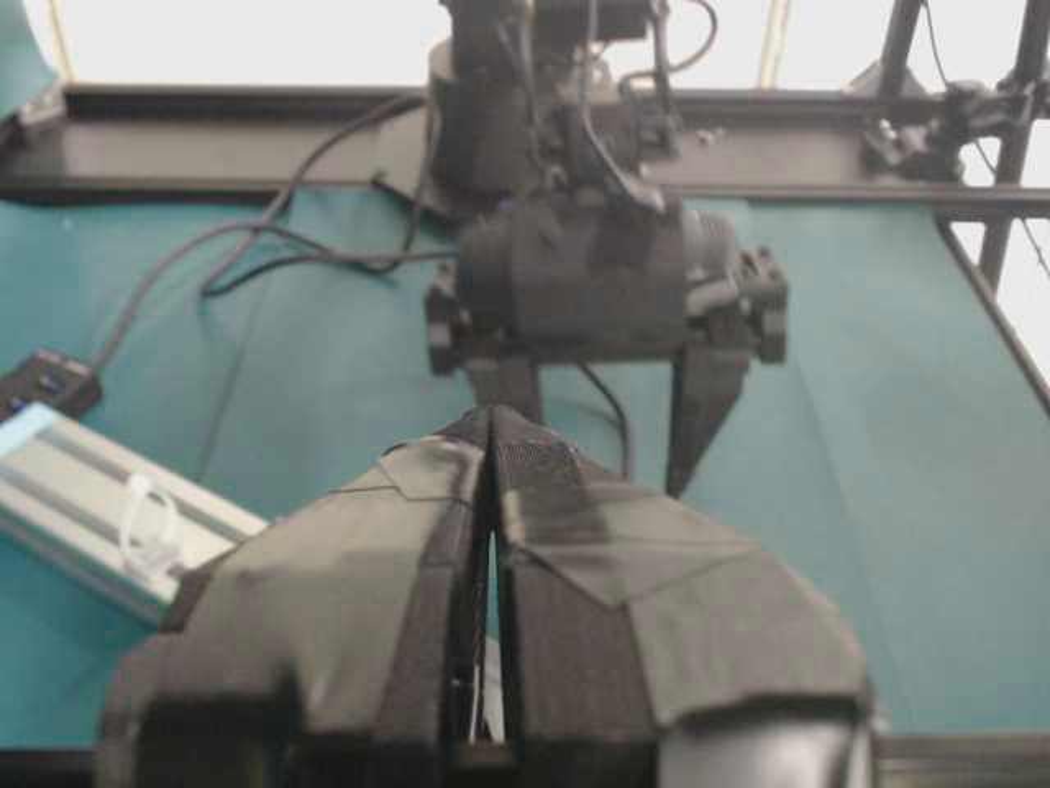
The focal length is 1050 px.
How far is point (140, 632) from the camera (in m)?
0.47
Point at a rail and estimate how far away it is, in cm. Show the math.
Position in the image: (66, 494)
Edges: (77, 579), (141, 457)
Apparent size = √((141 - 77)² + (579 - 457)²) = 138 px
Physical size ≈ 6.7 cm
Depth = focal length × physical size / apparent size = 1050 × 6.7 / 138 = 51.0 cm
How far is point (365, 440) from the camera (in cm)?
57.4
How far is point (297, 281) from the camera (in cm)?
69.6
